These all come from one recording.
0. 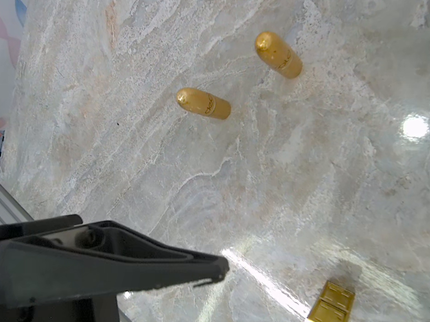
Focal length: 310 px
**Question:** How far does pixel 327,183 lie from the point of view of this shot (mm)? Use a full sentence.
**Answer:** In camera coordinates, pixel 327,183 has a depth of 263 millimetres.

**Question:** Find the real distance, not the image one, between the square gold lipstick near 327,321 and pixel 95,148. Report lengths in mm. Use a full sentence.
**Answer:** The straight-line distance between the square gold lipstick near 327,321 and pixel 95,148 is 330 millimetres.

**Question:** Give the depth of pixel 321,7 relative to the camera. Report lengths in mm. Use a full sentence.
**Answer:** Looking through the camera, pixel 321,7 is about 267 millimetres away.

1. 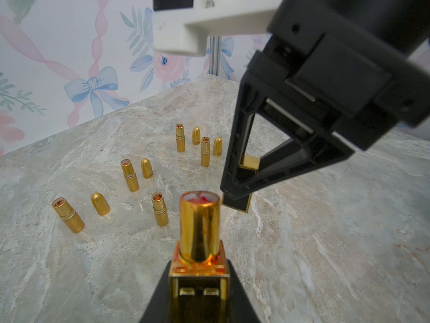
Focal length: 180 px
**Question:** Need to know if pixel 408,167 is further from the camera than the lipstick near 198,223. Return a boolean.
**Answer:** true

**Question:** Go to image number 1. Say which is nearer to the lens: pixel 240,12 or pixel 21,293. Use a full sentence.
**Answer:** Out of pixel 240,12 and pixel 21,293, closest to the camera is pixel 240,12.

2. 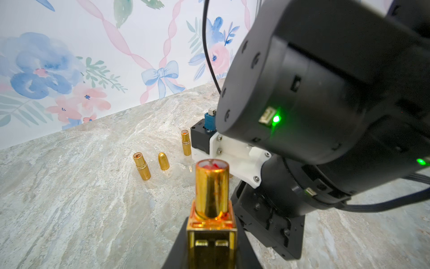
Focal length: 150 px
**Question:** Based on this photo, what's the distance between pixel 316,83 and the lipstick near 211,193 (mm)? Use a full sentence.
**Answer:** The distance separating pixel 316,83 and the lipstick near 211,193 is roughly 62 millimetres.

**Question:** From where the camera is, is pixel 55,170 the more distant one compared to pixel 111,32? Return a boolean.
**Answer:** false

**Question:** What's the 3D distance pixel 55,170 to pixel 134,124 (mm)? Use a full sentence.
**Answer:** The distance from pixel 55,170 to pixel 134,124 is 195 millimetres.

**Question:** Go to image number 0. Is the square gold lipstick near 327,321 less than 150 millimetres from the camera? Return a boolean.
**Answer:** false

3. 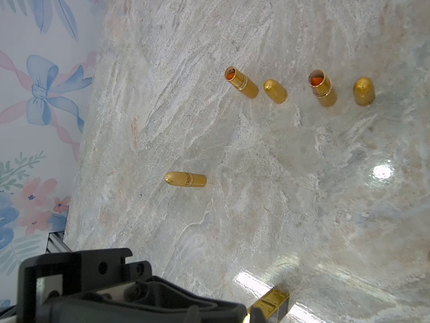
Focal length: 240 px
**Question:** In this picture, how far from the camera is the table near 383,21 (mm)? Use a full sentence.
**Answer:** Measured from the camera, the table near 383,21 is 255 millimetres away.

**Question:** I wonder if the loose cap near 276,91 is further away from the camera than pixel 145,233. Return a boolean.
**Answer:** false

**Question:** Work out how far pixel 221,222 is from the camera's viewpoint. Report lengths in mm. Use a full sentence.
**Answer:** Pixel 221,222 is at a depth of 346 millimetres.

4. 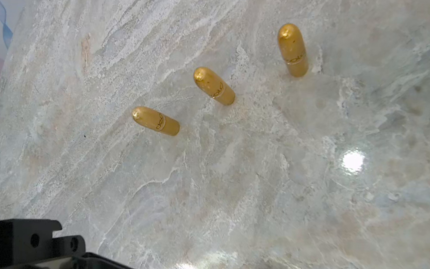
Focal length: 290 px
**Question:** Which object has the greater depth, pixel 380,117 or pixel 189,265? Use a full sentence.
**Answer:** In this photo, of pixel 380,117 and pixel 189,265, the more distant one is pixel 189,265.

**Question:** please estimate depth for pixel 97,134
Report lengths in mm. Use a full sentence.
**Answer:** Measured from the camera, pixel 97,134 is 390 millimetres away.

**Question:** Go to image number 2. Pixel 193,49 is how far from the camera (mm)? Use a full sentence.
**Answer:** From where the picture was taken, pixel 193,49 is about 589 millimetres away.

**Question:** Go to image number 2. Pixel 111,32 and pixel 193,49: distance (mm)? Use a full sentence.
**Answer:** A straight line from pixel 111,32 to pixel 193,49 would be 270 millimetres long.

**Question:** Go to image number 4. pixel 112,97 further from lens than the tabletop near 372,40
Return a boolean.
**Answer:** true

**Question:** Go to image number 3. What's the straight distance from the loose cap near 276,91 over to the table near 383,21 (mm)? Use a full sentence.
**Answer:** The table near 383,21 lies at a distance from the loose cap near 276,91 of about 126 millimetres.

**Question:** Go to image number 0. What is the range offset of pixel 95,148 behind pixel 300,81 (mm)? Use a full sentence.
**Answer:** Subtracting the depth of pixel 300,81 from that of pixel 95,148 gives 127 millimetres.

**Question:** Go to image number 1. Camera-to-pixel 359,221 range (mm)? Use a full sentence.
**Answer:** The camera's distance to pixel 359,221 comes out to 310 millimetres.

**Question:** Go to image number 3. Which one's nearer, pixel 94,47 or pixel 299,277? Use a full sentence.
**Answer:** Measured from the camera, the closer of pixel 94,47 and pixel 299,277 is pixel 299,277.

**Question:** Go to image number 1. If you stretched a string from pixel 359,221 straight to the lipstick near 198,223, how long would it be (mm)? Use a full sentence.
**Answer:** Pixel 359,221 and the lipstick near 198,223 sit about 343 millimetres from each other.

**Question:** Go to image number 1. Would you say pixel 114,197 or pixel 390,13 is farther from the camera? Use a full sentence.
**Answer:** Of pixel 114,197 and pixel 390,13, the camera is farther from pixel 114,197.

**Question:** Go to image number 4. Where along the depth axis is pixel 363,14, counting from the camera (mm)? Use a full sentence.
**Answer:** Pixel 363,14 is at a depth of 286 millimetres.

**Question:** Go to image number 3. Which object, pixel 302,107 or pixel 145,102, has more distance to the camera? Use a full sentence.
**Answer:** Given pixel 302,107 and pixel 145,102, the farther one from the lens is pixel 145,102.

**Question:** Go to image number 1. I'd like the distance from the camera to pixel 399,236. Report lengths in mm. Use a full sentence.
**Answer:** Looking through the camera, pixel 399,236 is about 296 millimetres away.

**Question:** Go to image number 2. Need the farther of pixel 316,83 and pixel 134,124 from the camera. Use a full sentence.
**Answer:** Ranking pixel 316,83 and pixel 134,124 by depth, the farther comes out as pixel 134,124.

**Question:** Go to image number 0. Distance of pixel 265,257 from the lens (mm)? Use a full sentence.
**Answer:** The camera's distance to pixel 265,257 comes out to 288 millimetres.

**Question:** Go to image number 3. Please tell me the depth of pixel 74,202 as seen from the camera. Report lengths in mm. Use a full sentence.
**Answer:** Pixel 74,202 has a depth from the camera of 603 millimetres.

